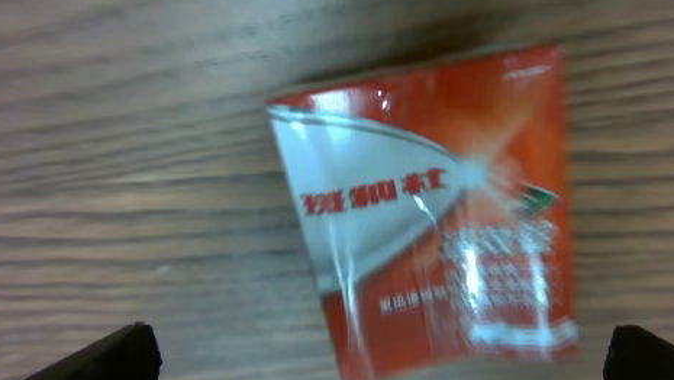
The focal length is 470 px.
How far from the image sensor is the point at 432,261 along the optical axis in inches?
4.91

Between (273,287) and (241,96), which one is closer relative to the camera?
(241,96)

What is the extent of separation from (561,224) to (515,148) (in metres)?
0.024

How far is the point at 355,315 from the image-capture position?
0.432ft

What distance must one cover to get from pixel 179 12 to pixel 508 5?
0.304ft

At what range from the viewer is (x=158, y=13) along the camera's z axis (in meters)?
0.136

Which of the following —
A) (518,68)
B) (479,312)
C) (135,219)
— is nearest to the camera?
(518,68)

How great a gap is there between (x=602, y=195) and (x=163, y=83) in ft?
0.464

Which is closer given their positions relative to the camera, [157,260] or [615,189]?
[615,189]

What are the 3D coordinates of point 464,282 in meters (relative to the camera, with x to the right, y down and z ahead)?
(0.035, 0.025, 0.127)

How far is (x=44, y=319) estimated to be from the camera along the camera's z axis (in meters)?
0.181

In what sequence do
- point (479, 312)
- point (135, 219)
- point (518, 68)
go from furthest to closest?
point (135, 219), point (479, 312), point (518, 68)

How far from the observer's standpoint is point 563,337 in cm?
12.8

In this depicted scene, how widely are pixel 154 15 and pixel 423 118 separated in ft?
0.272

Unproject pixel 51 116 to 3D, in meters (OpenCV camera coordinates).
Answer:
(-0.087, -0.023, 0.150)

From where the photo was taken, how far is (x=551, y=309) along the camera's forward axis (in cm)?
12.5

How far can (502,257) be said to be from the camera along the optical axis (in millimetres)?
122

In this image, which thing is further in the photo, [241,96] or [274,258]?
[274,258]

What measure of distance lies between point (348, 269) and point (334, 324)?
0.72 inches

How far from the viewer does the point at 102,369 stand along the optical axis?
0.083m

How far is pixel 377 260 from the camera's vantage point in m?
0.125

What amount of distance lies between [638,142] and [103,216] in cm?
17.4

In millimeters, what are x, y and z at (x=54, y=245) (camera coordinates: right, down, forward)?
(-96, 19, 168)
